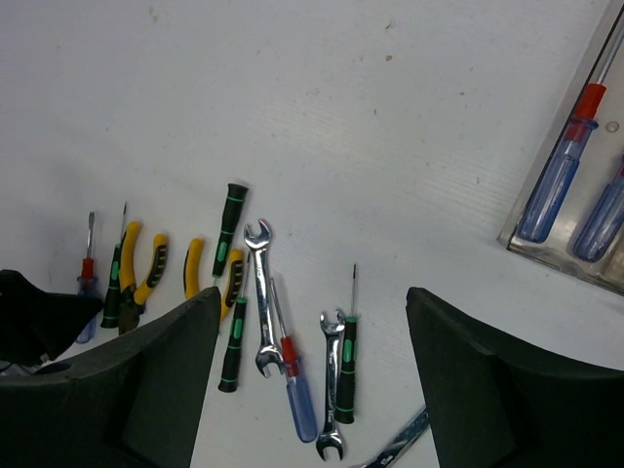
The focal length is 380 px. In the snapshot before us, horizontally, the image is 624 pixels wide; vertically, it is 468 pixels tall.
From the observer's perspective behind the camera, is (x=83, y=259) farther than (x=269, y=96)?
Yes

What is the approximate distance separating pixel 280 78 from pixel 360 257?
0.188 m

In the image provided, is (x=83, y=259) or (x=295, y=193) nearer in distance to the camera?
(x=295, y=193)

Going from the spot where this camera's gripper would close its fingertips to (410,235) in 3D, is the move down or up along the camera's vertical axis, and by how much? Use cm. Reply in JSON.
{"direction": "up", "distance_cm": 2.4}

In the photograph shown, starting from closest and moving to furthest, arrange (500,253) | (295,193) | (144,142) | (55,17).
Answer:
(500,253) → (295,193) → (144,142) → (55,17)

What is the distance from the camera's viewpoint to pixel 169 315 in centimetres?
11.4

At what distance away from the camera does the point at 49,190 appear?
1.555 feet

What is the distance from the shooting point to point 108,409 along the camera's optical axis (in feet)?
0.229

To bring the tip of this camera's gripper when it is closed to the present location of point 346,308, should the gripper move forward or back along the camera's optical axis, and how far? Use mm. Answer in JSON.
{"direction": "forward", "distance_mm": 210}

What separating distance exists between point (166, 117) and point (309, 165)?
0.174m

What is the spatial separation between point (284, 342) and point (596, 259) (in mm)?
269

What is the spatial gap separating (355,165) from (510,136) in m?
0.130

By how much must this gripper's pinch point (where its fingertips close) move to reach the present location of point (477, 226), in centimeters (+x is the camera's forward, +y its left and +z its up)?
(17.1, -13.6, 3.2)

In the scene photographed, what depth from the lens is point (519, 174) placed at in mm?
308

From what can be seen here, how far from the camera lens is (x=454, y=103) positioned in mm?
321

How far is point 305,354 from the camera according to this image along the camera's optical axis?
0.374 m

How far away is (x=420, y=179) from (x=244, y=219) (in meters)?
0.176

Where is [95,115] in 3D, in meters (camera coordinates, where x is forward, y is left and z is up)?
(0.443, 0.259, 0.141)

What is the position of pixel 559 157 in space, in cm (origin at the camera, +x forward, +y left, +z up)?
(27.8, -17.8, 5.8)

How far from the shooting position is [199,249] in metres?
0.400

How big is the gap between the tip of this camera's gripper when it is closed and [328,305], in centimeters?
22.0

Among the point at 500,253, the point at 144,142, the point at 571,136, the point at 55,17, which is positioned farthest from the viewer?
the point at 55,17

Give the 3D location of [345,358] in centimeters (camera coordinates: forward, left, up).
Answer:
(35.1, -2.7, -11.1)

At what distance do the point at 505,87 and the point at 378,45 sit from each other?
4.48 inches

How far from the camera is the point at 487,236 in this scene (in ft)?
1.042

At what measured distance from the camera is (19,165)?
1.602ft

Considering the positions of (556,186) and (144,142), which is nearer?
(556,186)
